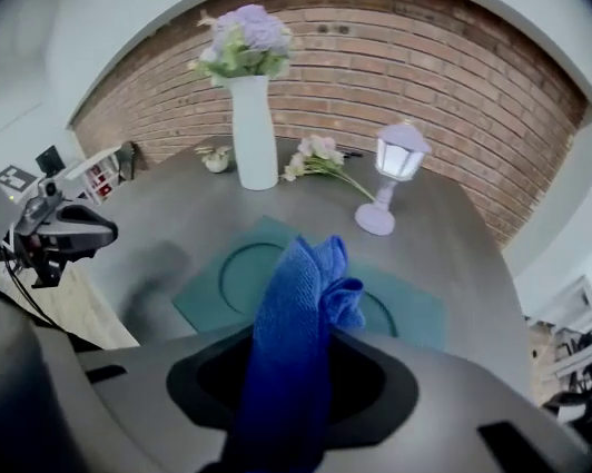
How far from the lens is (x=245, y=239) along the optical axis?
7.43 inches

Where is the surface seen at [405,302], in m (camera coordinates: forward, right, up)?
(0.139, 0.106, -0.063)

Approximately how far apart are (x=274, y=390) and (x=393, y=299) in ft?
0.433

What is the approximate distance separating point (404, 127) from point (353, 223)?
0.185 metres

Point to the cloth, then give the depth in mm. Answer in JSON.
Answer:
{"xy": [290, 322], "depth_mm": 75}

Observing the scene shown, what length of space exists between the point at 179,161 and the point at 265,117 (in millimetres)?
459

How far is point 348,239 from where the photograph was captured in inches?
11.32

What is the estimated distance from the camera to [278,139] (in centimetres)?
67.8

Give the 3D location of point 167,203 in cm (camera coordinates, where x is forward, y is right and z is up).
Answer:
(35.7, -32.2, 8.6)

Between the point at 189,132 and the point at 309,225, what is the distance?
40.75 inches

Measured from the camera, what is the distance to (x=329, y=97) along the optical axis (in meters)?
0.526

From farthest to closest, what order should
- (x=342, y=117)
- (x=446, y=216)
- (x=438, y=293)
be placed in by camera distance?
(x=342, y=117), (x=446, y=216), (x=438, y=293)

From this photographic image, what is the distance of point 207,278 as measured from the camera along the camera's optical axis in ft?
0.499

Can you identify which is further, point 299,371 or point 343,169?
point 343,169

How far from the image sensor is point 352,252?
26.9 cm

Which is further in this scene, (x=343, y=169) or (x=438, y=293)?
(x=343, y=169)

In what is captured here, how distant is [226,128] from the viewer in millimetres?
745

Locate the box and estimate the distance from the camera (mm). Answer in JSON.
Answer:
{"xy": [226, 279], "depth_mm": 153}

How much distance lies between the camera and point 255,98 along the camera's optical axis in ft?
0.849
